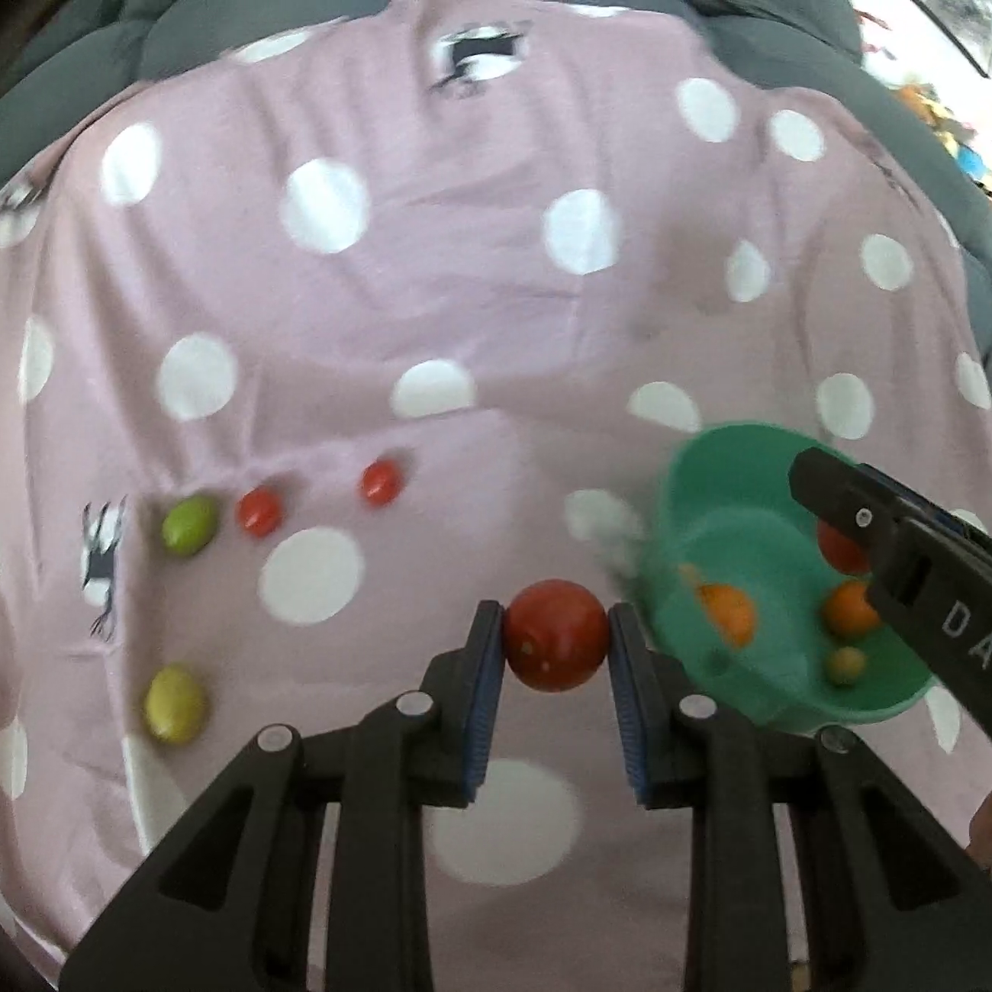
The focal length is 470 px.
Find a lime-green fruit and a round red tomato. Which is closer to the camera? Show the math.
Lime-green fruit: at (188, 525), depth ≈ 23.3 cm
Round red tomato: at (558, 632), depth ≈ 10.7 cm
Compare the depths: 10.7 < 23.3
Closer: round red tomato
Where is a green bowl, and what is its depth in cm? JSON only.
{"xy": [732, 518], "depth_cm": 32.2}
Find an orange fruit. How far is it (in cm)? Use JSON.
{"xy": [732, 611], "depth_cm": 23.2}
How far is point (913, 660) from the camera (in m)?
0.208
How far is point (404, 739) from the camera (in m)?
0.067
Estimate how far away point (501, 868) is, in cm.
16.0
